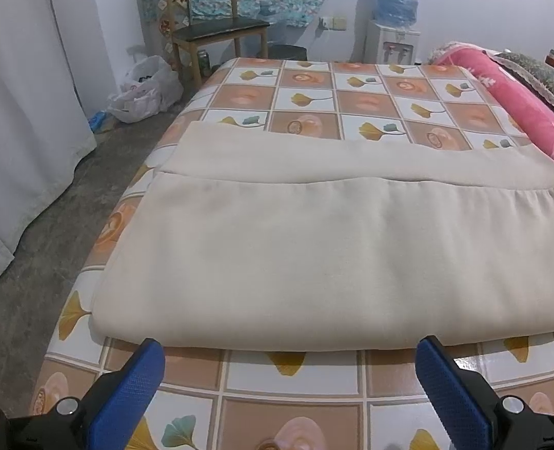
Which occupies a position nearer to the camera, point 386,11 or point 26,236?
point 26,236

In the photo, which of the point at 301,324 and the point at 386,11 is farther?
the point at 386,11

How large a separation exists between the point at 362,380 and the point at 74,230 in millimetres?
1142

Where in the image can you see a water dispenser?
[396, 15]

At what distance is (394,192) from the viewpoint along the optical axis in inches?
9.63

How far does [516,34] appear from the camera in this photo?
141.1 centimetres

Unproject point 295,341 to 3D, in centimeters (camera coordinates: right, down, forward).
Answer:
(1.1, 7.4, 19.1)

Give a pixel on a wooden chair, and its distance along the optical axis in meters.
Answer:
[211, 26], 1.300 meters

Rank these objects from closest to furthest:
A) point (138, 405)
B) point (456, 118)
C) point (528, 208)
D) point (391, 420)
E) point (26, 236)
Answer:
point (138, 405) → point (391, 420) → point (528, 208) → point (456, 118) → point (26, 236)

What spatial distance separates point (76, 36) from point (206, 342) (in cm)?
180.7

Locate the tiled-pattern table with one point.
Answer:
(289, 420)

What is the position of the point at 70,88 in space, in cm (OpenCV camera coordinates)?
(-96.6, -66.7, 115.2)

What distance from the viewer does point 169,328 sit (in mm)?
199

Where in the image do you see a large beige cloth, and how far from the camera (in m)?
(339,241), 0.222 m

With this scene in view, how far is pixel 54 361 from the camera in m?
0.20

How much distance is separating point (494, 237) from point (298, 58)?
1.60m

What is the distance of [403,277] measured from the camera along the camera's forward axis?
0.649 feet

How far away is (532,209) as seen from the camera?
237 millimetres

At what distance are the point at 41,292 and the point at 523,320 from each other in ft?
3.85

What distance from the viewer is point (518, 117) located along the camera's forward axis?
1.443ft

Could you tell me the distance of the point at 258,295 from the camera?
20.1 centimetres
